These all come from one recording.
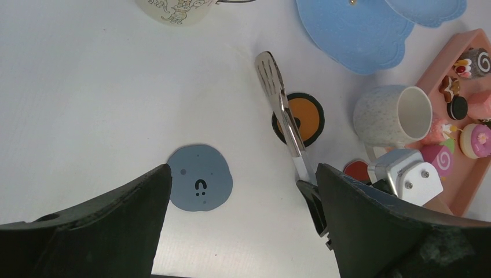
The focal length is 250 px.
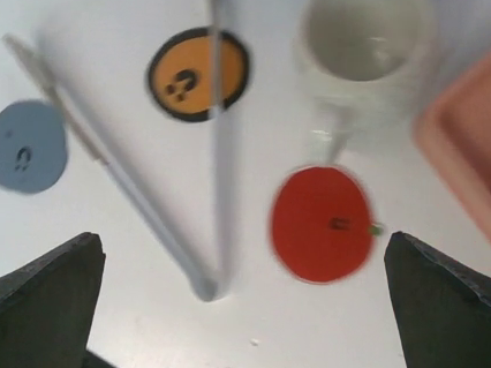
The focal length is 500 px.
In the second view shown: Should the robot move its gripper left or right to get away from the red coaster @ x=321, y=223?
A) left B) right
A

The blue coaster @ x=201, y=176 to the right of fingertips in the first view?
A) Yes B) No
B

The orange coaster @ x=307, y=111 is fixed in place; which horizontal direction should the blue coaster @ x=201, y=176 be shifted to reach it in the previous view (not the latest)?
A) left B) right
B

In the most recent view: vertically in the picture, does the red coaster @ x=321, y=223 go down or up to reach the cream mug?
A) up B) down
A

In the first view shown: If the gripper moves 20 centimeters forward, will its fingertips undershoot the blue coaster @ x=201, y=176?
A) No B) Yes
A

